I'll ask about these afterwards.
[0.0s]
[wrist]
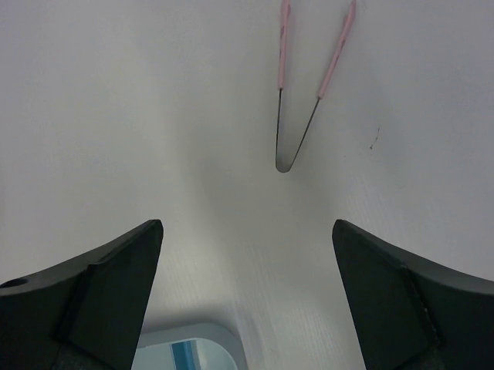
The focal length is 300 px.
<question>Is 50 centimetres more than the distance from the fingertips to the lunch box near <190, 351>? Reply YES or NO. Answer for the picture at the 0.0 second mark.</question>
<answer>YES.</answer>
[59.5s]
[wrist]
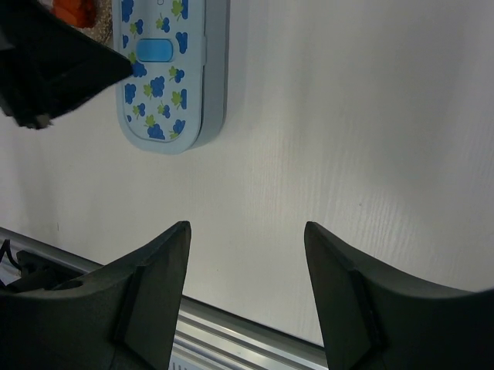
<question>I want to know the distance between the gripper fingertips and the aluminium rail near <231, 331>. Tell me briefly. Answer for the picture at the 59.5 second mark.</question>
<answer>Close to 28.7 centimetres.</answer>
